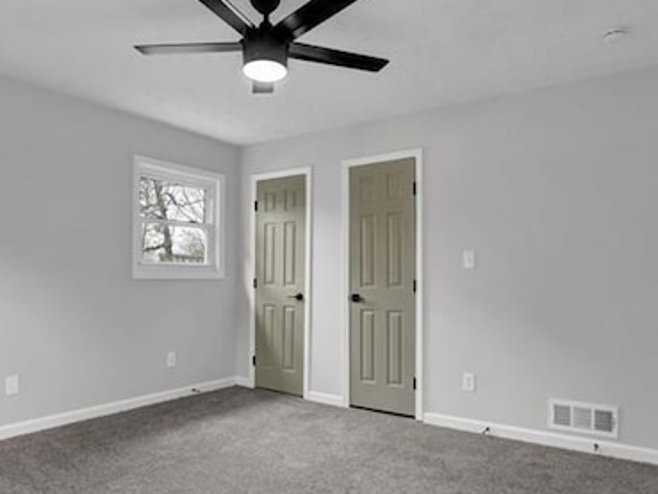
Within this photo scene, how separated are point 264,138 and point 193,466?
10.1 feet

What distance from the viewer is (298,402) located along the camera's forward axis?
4.63 m

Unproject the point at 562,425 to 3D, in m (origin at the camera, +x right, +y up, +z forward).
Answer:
(1.55, -1.19, 3.50)

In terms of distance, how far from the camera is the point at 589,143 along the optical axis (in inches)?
140

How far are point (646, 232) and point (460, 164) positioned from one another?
1.32 meters

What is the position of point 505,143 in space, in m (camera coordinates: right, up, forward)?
(1.26, 0.74, 3.86)

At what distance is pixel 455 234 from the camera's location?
404cm

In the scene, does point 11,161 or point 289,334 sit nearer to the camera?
point 11,161

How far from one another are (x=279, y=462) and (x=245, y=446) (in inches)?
14.8

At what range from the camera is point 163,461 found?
10.1 ft

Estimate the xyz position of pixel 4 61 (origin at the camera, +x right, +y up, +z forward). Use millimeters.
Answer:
(-2041, 1159, 3327)

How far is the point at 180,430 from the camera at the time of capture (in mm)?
3706

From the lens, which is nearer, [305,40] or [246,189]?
[305,40]

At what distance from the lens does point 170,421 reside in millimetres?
3923

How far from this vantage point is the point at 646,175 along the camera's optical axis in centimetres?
334

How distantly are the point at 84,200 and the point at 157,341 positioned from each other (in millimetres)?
1333

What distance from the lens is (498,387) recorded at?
12.4ft

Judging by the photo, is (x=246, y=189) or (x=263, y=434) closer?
(x=263, y=434)

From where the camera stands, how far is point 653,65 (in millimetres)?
3355

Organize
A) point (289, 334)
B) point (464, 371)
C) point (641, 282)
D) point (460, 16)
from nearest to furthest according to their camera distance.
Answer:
point (460, 16), point (641, 282), point (464, 371), point (289, 334)

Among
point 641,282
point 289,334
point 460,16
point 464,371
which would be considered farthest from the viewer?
point 289,334

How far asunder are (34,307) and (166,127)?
1.91 meters

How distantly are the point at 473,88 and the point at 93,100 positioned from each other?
281 centimetres
